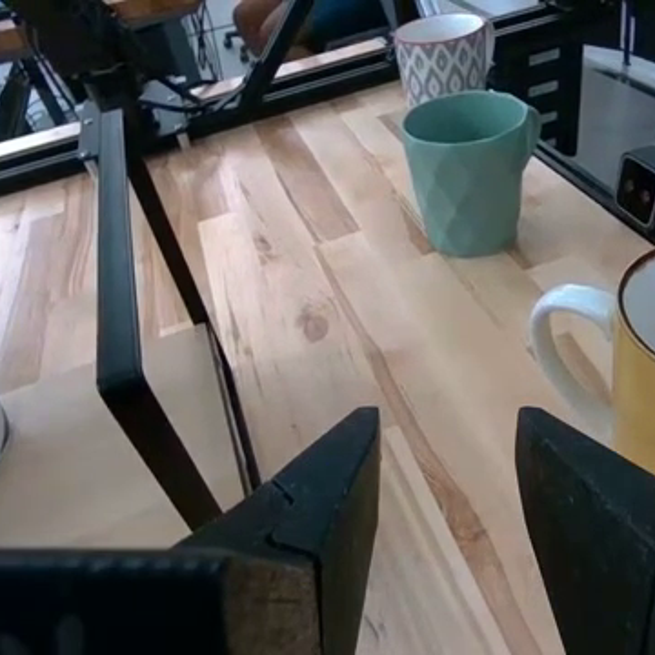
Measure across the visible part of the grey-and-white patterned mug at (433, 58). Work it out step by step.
Physical size ≈ 9.2 cm
Endpoints: (398, 67), (494, 43)
Size in the image = √((494 − 398)² + (67 − 43)²) = 99 px
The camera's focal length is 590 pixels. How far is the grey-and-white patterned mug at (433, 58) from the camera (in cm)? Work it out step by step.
Depth = focal length × physical size / size in the image = 590 × 9.2 / 99 = 54.8 cm
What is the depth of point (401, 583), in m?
0.27
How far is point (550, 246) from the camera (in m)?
0.45
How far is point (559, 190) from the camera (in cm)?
50.3
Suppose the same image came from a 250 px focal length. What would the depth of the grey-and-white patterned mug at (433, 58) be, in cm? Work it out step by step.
Depth = focal length × physical size / size in the image = 250 × 9.2 / 99 = 23.2 cm
